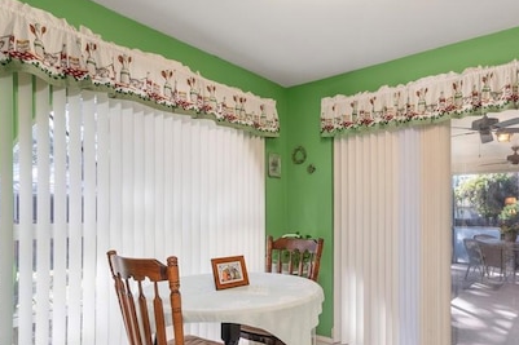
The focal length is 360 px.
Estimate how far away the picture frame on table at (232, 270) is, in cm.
203.5
